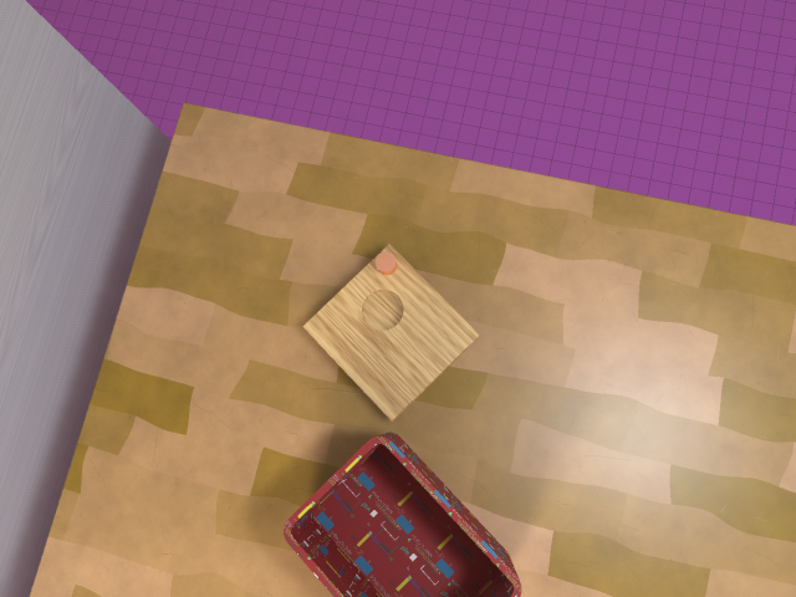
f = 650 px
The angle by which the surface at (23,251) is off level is 90 degrees.
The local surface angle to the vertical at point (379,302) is 90 degrees.
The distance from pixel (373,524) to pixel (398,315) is 270mm.
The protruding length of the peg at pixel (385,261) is 21mm.
